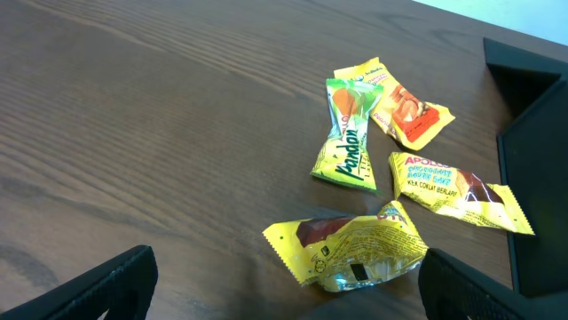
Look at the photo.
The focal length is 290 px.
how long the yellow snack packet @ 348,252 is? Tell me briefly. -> It's about 92 millimetres long.
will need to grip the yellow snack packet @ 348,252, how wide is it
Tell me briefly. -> I'd estimate 45 millimetres.
